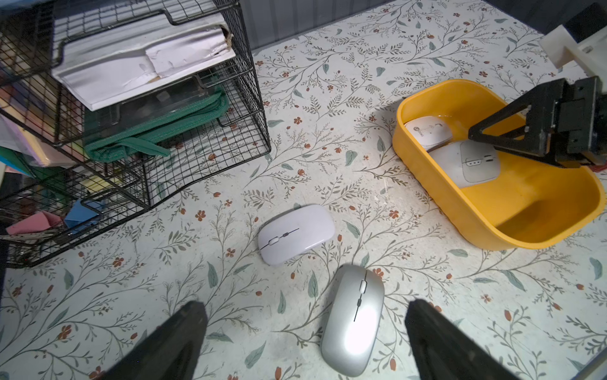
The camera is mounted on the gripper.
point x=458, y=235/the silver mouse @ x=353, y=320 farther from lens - Point x=458, y=235.
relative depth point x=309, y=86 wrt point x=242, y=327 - 18.5cm.
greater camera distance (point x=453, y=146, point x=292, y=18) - Point x=292, y=18.
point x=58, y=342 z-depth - 27.2cm.
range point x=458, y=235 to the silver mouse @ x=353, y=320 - 19.0cm.
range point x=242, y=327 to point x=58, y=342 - 23.7cm.
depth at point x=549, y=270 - 27.6cm.
